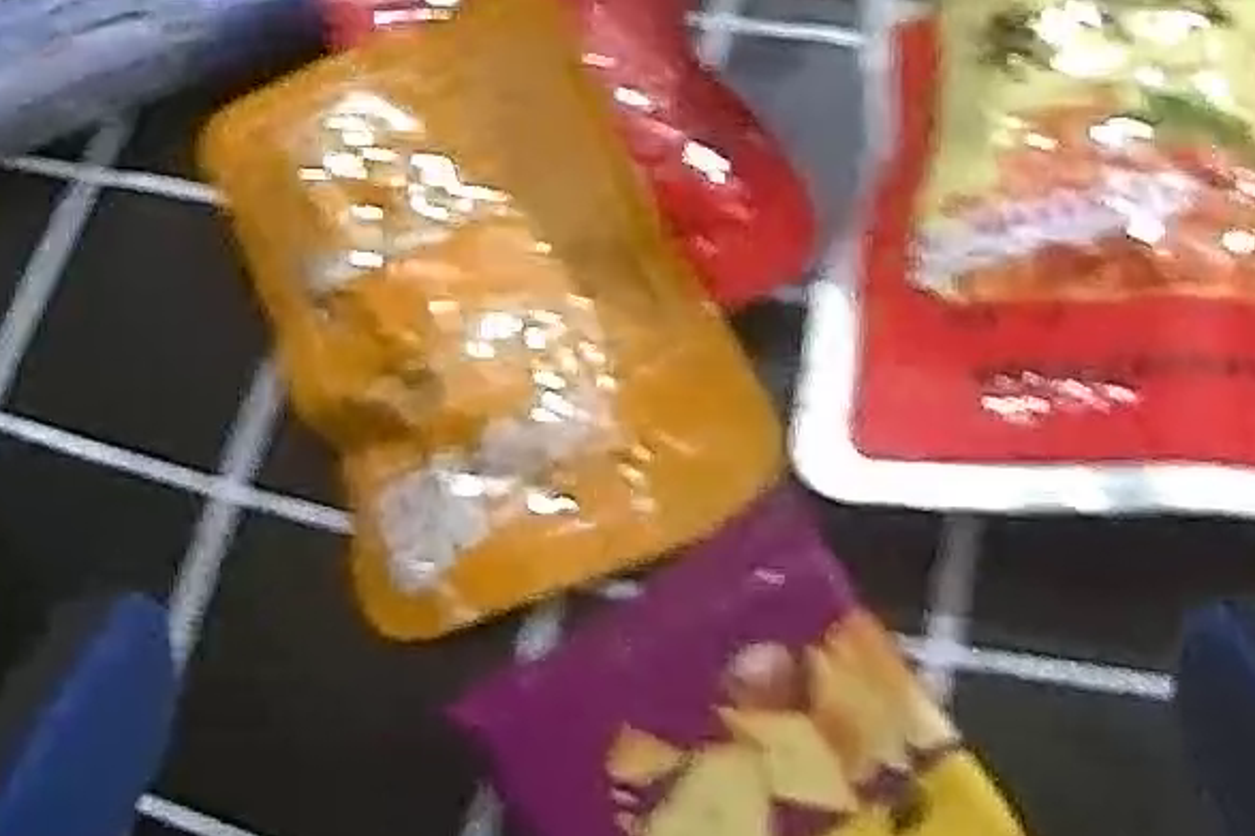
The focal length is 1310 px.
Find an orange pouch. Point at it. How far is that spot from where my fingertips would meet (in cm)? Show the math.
Where the fingertips would meet: at (680, 595), depth ≈ 12.9 cm
Orange pouch: at (497, 321), depth ≈ 17.9 cm
Forward = object depth - fingertip depth = 17.9 - 12.9 = 5.0 cm
Right of the fingertips ≈ -2.5 cm
Down from the fingertips ≈ -2.5 cm
Distance = √(forward² + right² + down²) = √(5.0² + (-2.5)² + (-2.5)²) = 6.1 cm
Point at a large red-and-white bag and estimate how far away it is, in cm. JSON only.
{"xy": [1095, 150], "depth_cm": 17.2}
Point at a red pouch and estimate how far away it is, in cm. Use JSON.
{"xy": [646, 43], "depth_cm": 19.4}
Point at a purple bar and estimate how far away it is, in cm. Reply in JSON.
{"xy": [112, 43], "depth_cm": 20.5}
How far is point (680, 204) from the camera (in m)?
0.185
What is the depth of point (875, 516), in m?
0.168
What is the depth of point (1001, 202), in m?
0.173
